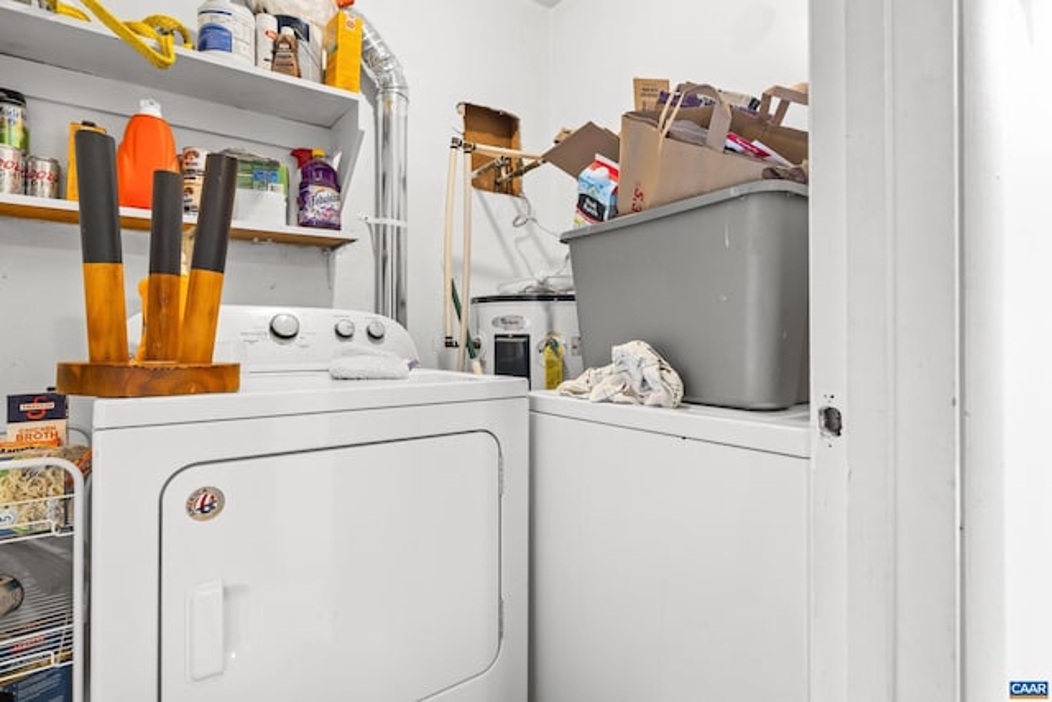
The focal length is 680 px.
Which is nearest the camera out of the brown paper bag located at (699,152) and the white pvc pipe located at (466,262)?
the brown paper bag
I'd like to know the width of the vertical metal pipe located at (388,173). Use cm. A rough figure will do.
8 cm
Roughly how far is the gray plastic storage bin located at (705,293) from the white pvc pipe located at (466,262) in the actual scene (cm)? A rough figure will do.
92 cm
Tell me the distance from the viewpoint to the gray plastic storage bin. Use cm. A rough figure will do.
113 cm
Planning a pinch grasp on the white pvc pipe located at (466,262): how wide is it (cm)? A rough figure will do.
2 cm
